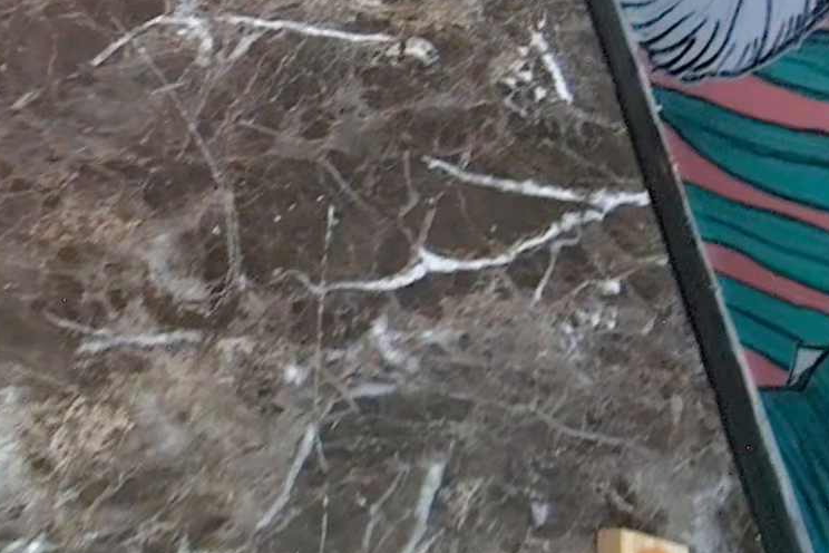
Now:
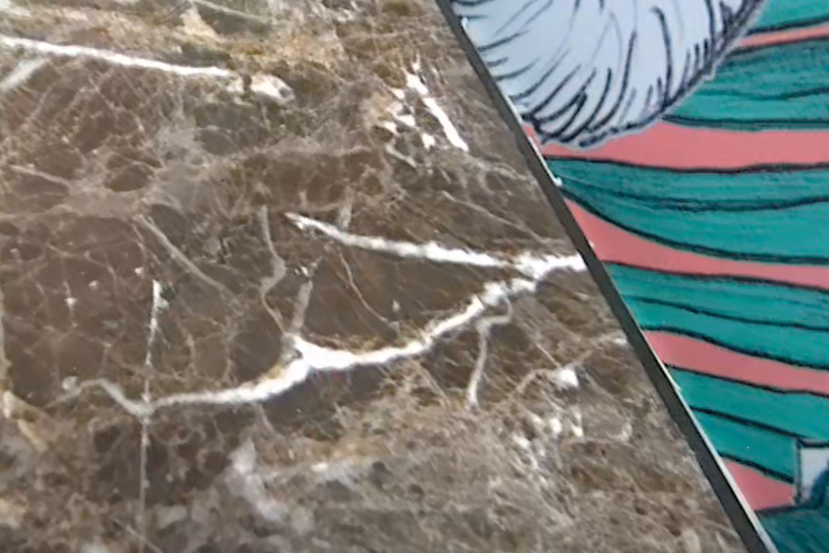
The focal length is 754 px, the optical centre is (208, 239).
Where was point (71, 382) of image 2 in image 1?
[278, 271]
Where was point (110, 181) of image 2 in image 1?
[303, 131]
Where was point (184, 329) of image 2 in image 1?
[347, 239]
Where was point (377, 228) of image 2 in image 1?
[488, 168]
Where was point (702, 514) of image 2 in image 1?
[690, 387]
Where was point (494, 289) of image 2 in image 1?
[569, 218]
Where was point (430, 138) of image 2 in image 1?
[542, 92]
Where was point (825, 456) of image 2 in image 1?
[814, 356]
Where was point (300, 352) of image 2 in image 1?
[422, 259]
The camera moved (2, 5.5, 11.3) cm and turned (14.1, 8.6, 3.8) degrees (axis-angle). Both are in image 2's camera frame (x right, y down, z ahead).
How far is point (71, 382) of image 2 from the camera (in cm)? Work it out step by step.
Same point in image 1: (278, 271)
Lens distortion: small, but non-square pixels can throw off triangulation
Depth by eye: about 18.9 cm
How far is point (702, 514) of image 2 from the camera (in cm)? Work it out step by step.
Same point in image 1: (690, 387)
Lens distortion: small, but non-square pixels can throw off triangulation
Depth by eye: about 22.8 cm
